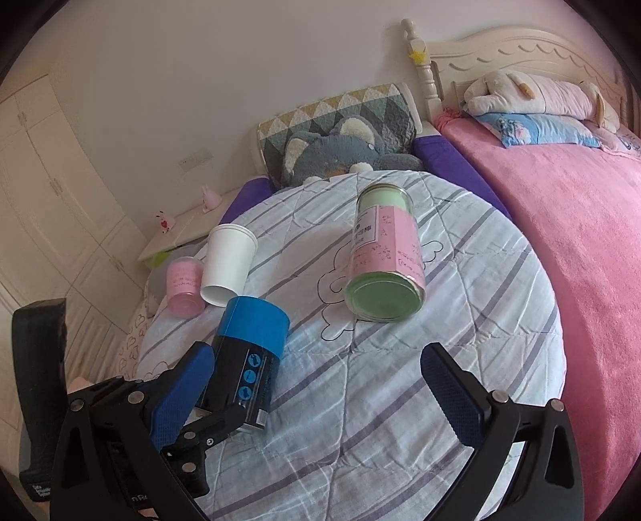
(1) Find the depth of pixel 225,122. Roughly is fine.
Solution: 105 cm.
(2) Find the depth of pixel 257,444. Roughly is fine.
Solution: 17 cm.
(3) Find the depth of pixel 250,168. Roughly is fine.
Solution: 124 cm.
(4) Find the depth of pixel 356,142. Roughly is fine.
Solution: 79 cm.
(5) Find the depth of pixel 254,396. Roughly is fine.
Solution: 17 cm.
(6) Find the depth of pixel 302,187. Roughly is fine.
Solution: 46 cm.
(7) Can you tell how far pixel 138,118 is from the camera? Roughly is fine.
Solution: 98 cm.
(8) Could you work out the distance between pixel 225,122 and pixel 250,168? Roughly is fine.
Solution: 30 cm.
